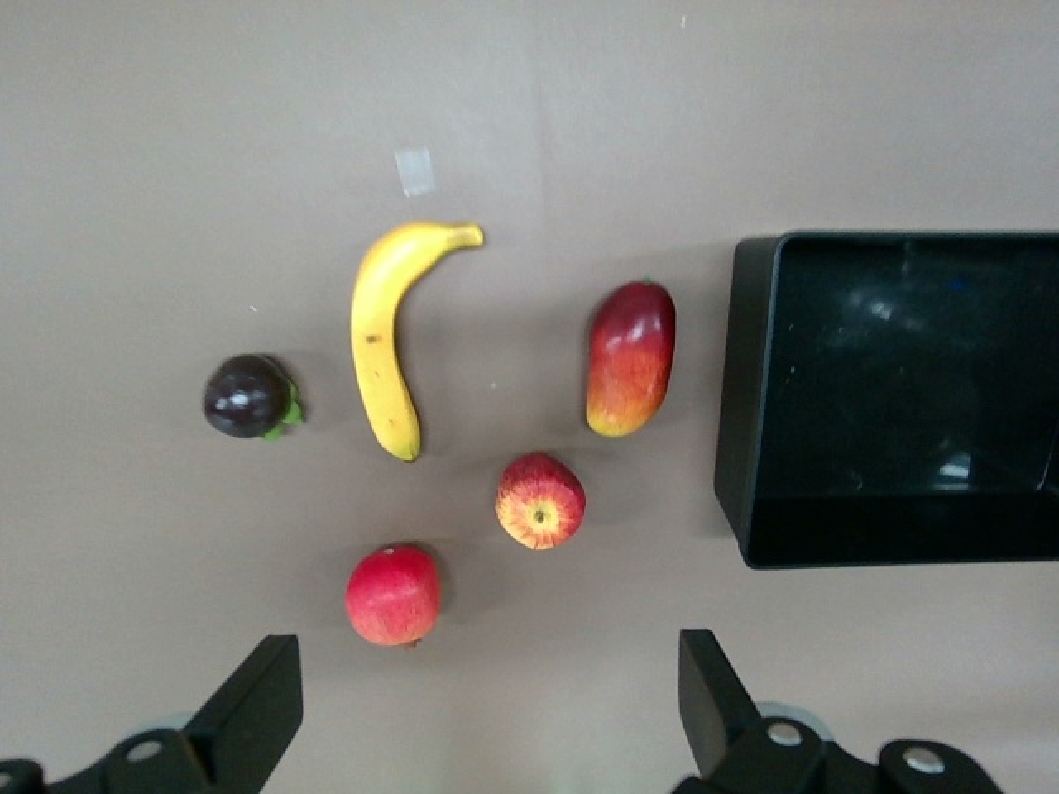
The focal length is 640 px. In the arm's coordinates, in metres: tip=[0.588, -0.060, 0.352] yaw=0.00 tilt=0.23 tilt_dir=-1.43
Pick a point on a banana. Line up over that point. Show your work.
Banana: pixel (386, 341)
Where the gripper would land: (504, 339)
Offset right in the picture ≈ -0.085 m
Offset up in the picture ≈ 0.009 m
Picture right, in the arm's axes = (cos(yaw), sin(yaw)) = (cos(0.00), sin(0.00)) = (1.000, 0.000)
Picture up, in the arm's axes = (-sin(yaw), cos(yaw)) = (0.000, 1.000)
Move = offset right · picture right + offset up · picture up = -0.085 · (1.000, 0.000) + 0.009 · (0.000, 1.000) = (-0.085, 0.009) m
New position = tip + move = (0.588, -0.060) + (-0.085, 0.009) = (0.503, -0.051) m
Distance to move = √((-0.085)² + 0.009²) = 0.085 m
Already lined up (within 0.02 m)? 0.085 ≥ 0.02, so no
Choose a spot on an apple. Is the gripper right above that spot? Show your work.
Apple: pixel (538, 500)
Where the gripper would land: (504, 339)
Offset right in the picture ≈ 0.022 m
Offset up in the picture ≈ -0.110 m
Picture right, in the arm's axes = (cos(yaw), sin(yaw)) = (cos(0.00), sin(0.00)) = (1.000, 0.000)
Picture up, in the arm's axes = (-sin(yaw), cos(yaw)) = (0.000, 1.000)
Move = offset right · picture right + offset up · picture up = 0.022 · (1.000, 0.000) + (-0.110) · (0.000, 1.000) = (0.022, -0.110) m
New position = tip + move = (0.588, -0.060) + (0.022, -0.110) = (0.610, -0.170) m
Distance to move = √(0.022² + (-0.110)²) = 0.112 m
Lined up (within 0.02 m)? 0.112 ≥ 0.02, so no
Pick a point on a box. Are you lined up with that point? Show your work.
Box: pixel (894, 540)
Where the gripper would land: (504, 339)
Offset right in the picture ≈ 0.297 m
Offset up in the picture ≈ -0.150 m
Picture right, in the arm's axes = (cos(yaw), sin(yaw)) = (cos(0.00), sin(0.00)) = (1.000, 0.000)
Picture up, in the arm's axes = (-sin(yaw), cos(yaw)) = (0.000, 1.000)
Move = offset right · picture right + offset up · picture up = 0.297 · (1.000, 0.000) + (-0.150) · (0.000, 1.000) = (0.297, -0.150) m
New position = tip + move = (0.588, -0.060) + (0.297, -0.150) = (0.885, -0.210) m
Distance to move = √(0.297² + (-0.150)²) = 0.333 m
Lined up (within 0.02 m)? 0.333 ≥ 0.02, so no
